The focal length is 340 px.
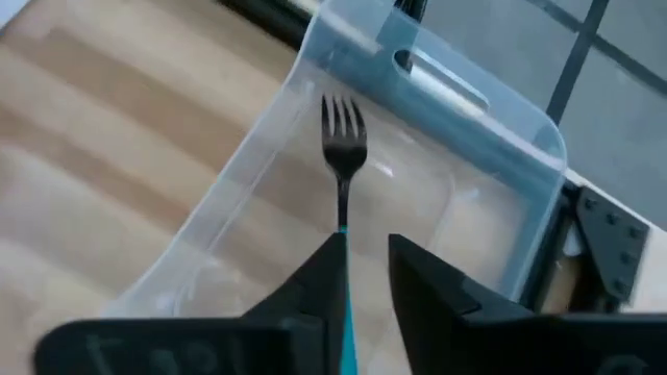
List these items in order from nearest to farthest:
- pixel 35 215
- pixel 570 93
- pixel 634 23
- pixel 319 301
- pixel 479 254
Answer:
1. pixel 319 301
2. pixel 35 215
3. pixel 479 254
4. pixel 570 93
5. pixel 634 23

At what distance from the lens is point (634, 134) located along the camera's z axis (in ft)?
4.336

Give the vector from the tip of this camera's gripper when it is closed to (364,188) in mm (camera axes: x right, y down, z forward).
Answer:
(6, -19, 115)

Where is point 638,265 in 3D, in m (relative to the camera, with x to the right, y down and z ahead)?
(0.206, 0.053, 0.232)

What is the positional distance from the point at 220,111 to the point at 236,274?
101mm

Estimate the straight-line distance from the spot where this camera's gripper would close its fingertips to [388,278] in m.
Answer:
0.116

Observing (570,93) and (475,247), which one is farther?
(570,93)

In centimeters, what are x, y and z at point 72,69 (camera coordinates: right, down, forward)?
(-15.8, -7.1, 19.9)

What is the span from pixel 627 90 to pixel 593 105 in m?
0.211

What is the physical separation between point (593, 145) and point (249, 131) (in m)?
1.458

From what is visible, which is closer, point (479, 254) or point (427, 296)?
point (427, 296)

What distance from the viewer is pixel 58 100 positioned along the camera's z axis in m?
0.194

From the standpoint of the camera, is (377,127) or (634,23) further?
(634,23)

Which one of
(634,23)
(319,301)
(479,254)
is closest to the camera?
(319,301)

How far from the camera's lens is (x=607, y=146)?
1.272 metres

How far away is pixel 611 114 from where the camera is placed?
1.319 metres

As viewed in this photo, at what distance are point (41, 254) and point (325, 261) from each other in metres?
0.185

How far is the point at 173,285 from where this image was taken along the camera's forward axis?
0.190 m

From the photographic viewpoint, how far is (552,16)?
1392 mm

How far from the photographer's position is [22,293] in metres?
0.175

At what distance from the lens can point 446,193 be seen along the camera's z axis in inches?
9.25

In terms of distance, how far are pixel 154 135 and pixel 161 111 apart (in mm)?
16

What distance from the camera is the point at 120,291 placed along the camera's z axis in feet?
0.605

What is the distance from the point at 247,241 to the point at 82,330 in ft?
0.562

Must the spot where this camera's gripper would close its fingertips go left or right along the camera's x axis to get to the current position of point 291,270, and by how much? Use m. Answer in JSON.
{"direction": "left", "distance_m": 0.039}

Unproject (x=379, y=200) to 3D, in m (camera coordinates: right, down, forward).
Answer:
(0.027, 0.008, 0.224)

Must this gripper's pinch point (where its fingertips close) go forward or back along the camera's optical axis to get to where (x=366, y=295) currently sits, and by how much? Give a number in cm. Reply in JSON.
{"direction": "forward", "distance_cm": 10.3}
